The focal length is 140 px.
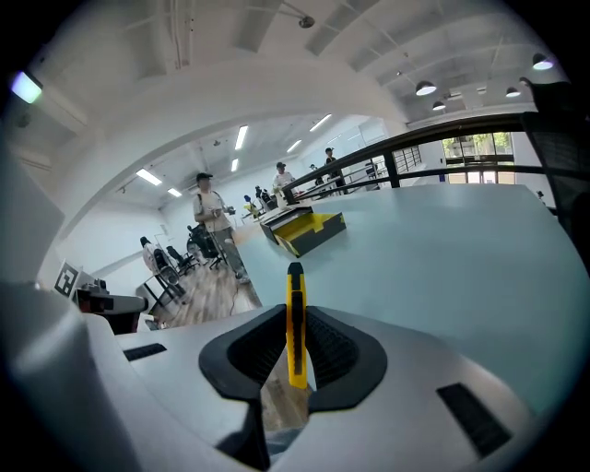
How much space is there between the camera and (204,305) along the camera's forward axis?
1831mm

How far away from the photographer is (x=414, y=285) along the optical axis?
0.159 metres

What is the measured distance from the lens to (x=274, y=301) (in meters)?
0.258

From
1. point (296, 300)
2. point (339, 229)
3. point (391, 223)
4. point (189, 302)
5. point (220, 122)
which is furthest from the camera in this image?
point (189, 302)

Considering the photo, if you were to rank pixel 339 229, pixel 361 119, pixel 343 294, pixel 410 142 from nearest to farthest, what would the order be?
pixel 343 294, pixel 339 229, pixel 410 142, pixel 361 119

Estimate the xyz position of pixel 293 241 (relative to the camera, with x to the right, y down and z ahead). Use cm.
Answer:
(-0.5, 0.9, 36.1)

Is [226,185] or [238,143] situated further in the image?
[226,185]

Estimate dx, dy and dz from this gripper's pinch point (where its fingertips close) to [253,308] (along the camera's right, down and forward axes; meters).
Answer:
(-0.457, 0.724, 1.317)

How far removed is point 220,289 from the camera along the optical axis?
83.44 inches

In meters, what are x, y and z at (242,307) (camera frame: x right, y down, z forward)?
(-0.626, 0.818, 1.501)

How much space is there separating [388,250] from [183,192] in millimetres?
6237

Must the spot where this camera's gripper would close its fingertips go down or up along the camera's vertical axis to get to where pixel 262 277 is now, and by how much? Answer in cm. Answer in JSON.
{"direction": "down", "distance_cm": 5.1}

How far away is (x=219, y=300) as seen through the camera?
1807 mm

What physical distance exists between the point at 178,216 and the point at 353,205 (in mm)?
5912

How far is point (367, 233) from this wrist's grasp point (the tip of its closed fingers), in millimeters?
315

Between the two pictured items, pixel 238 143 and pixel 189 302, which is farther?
pixel 238 143

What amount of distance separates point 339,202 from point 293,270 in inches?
29.30

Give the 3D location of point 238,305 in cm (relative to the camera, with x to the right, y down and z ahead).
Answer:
(-71.2, 83.2, 156.4)

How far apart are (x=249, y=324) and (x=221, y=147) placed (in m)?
5.383

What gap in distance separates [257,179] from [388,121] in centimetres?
536.7

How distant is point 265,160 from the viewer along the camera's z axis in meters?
5.358

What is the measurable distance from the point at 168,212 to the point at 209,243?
3.083 m

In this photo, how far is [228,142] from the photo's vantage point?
3.715 meters

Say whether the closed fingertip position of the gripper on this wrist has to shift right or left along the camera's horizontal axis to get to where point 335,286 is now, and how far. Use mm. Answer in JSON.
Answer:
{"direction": "right", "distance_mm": 76}

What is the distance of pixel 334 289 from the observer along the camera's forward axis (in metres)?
0.229

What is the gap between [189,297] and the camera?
2294 mm

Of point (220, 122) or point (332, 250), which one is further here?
point (220, 122)
